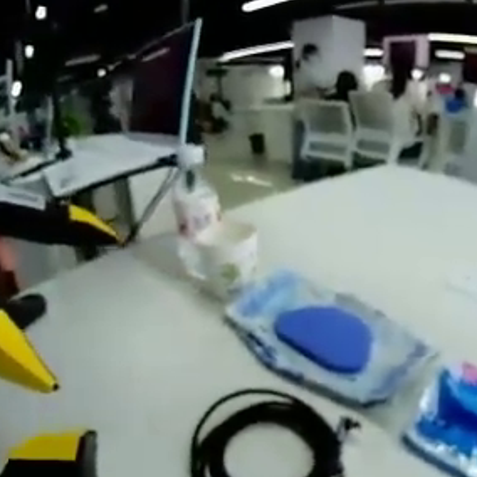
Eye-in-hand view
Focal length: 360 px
Prompt: Tell me how wide the paper cup near (222,251) is. Report lengths in centimeters. Number only.
Response: 7

Prompt: How far is the blue tissue pack near (469,410) from me, looking through this camera, in centimeters? Number only.
Response: 24

